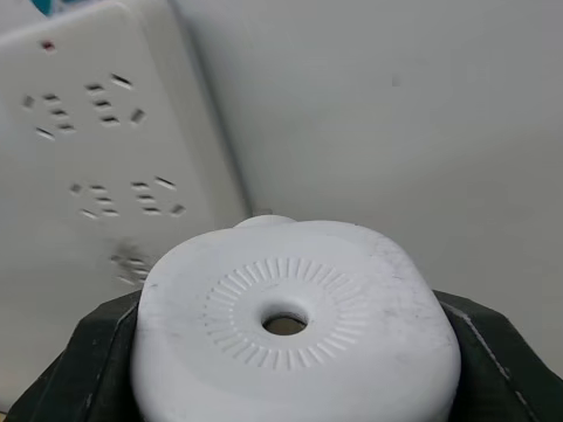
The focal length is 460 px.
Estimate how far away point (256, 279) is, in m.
0.091
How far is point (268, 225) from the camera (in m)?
0.106
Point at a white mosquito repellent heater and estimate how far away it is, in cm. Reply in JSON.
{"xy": [297, 360], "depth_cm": 7.3}
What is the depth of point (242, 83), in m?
0.192
